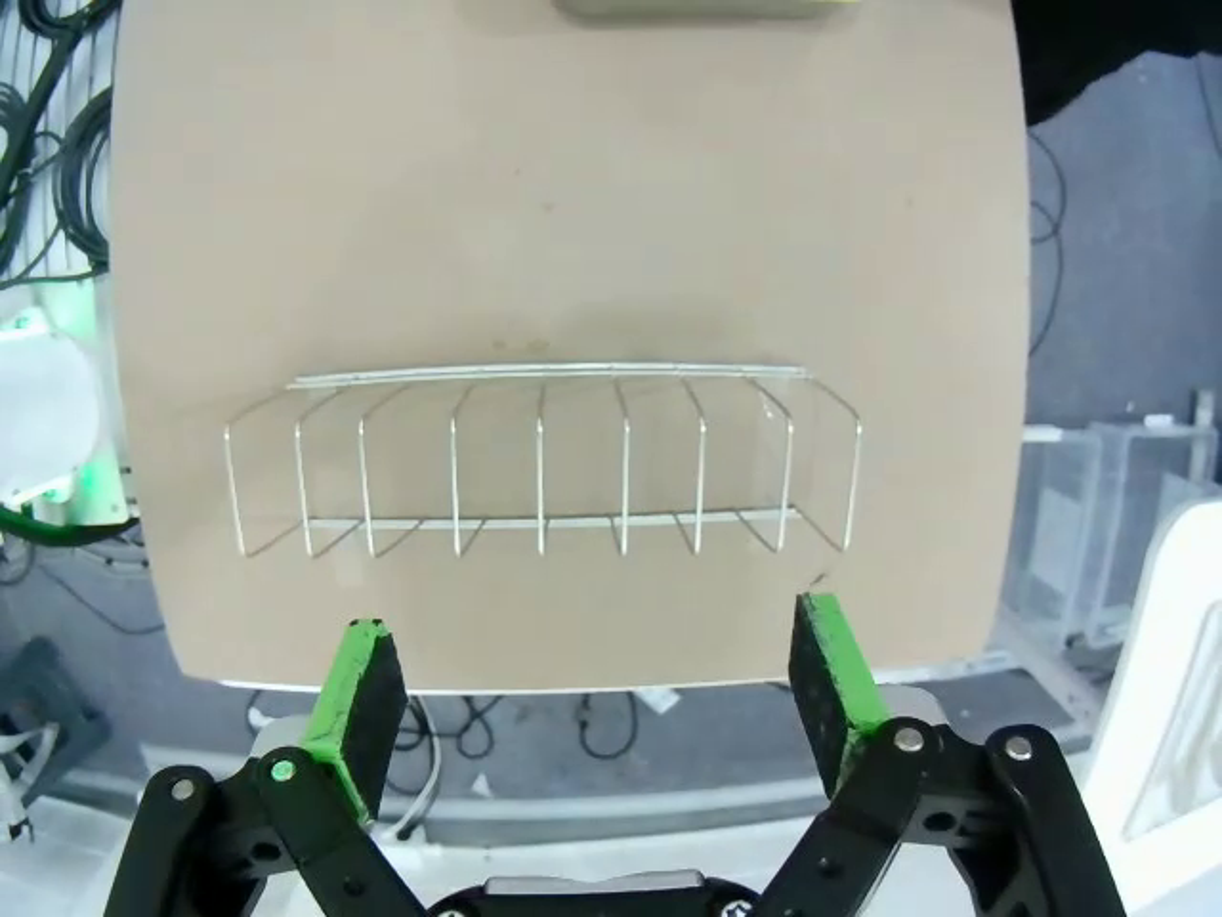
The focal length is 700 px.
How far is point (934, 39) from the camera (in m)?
0.342
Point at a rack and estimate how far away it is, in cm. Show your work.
Position in the image: (592, 386)
Opposite edges: (542, 363), (544, 554)
Size in pixels = √((544 − 542)² + (554 − 363)²) = 191 px
Physical size ≈ 11.3 cm
Depth = focal length × physical size ÷ size in pixels = 700 × 11.3 ÷ 191 = 41.4 cm
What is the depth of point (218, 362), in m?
0.375
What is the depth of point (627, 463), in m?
0.399
